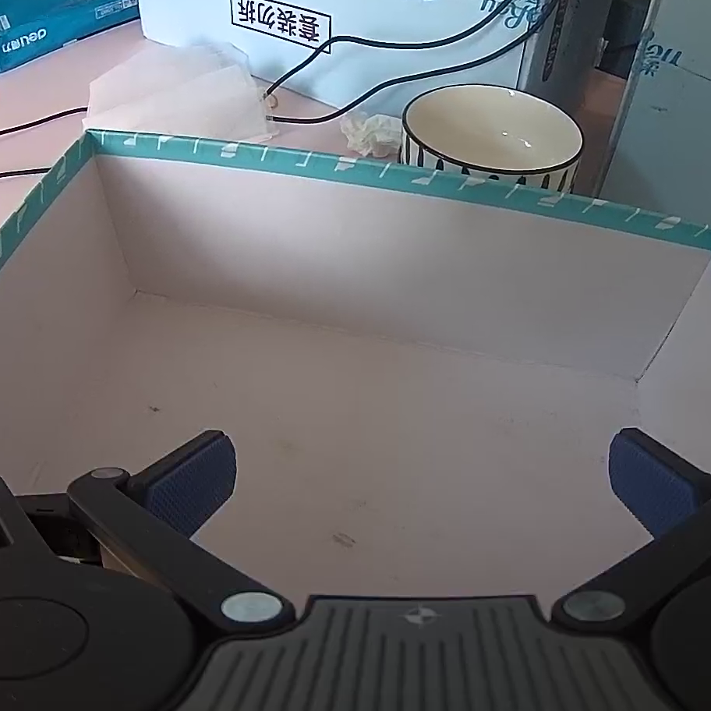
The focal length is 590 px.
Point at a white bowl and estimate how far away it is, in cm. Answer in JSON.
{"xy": [494, 131], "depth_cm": 37.3}
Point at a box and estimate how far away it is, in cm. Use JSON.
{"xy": [421, 360], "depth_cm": 31.1}
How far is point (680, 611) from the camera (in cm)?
5.6
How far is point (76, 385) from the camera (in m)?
0.270
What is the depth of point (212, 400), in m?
0.283
